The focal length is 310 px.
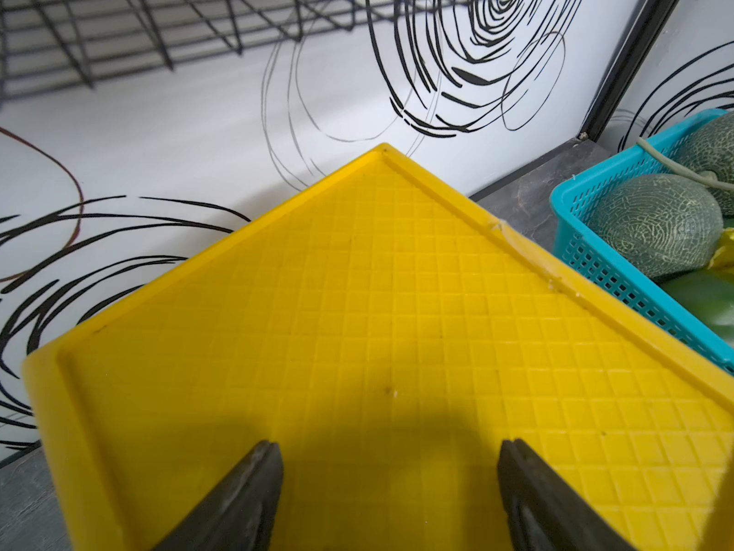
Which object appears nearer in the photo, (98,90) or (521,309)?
(521,309)

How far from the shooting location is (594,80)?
0.494 metres

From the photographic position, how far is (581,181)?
334 millimetres

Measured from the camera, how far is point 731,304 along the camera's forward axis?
0.253 meters

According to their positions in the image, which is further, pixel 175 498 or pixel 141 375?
pixel 141 375

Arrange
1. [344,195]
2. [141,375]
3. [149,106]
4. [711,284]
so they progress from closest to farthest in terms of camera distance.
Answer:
[141,375], [344,195], [149,106], [711,284]

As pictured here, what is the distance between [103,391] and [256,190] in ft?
0.723

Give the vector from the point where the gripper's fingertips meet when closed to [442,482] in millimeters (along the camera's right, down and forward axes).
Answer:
(17, 10, 0)

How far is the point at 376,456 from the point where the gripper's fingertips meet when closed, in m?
0.008

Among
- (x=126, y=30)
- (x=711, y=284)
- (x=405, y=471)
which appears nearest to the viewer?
(x=405, y=471)

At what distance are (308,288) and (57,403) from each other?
0.309ft

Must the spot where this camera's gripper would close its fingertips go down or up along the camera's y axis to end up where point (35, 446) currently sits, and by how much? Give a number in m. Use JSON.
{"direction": "down", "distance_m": 0.110}

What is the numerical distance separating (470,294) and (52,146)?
0.273 m

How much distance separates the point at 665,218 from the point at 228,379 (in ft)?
1.324

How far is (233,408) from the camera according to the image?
0.371 feet

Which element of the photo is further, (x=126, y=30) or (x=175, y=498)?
(x=126, y=30)

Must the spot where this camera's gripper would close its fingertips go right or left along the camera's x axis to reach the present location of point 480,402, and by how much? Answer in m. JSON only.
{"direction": "right", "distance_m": 0.033}

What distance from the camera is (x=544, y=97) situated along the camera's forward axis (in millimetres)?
452

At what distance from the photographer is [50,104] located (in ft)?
0.659

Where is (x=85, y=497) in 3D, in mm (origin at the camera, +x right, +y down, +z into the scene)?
(-85, 63, 100)

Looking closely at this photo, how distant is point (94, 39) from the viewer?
19.3 cm

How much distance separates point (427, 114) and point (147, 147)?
0.902 ft

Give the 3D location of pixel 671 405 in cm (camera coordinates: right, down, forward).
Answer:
(10.6, 4.2, 9.9)

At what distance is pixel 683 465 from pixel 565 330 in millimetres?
50

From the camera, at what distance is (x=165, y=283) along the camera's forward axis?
14.2 centimetres

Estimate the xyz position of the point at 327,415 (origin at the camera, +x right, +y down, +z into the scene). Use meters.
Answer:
(-0.013, 0.046, 0.109)

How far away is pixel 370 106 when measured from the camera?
1.029ft
